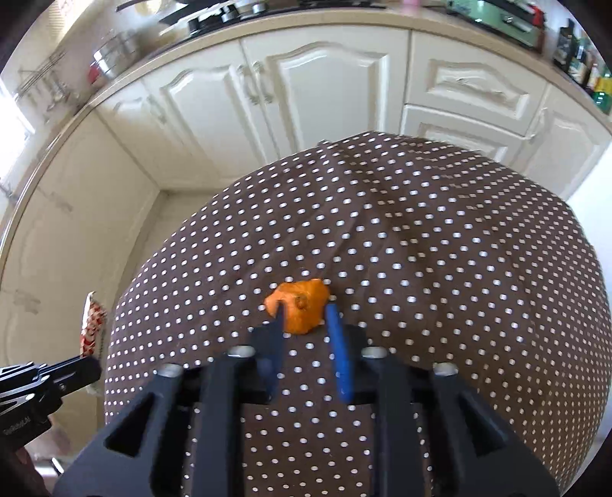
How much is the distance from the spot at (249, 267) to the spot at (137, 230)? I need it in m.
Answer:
Best guess: 1.250 m.
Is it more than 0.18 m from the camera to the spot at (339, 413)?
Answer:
no
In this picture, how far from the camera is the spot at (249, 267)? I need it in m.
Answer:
Roughly 0.171 m from the viewpoint.
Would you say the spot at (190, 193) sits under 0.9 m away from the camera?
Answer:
no
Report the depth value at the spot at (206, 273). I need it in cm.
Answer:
Its depth is about 17.5 cm.
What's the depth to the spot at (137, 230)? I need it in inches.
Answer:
41.5 in, roughly.
